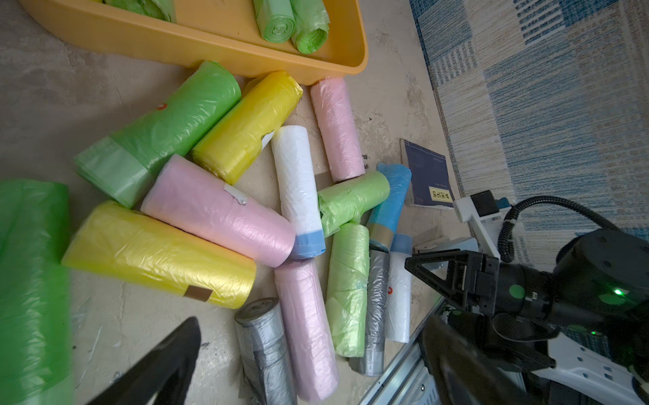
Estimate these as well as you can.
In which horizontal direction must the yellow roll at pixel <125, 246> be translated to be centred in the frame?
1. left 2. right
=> 2
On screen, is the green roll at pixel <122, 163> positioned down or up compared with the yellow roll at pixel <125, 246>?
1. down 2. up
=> 2
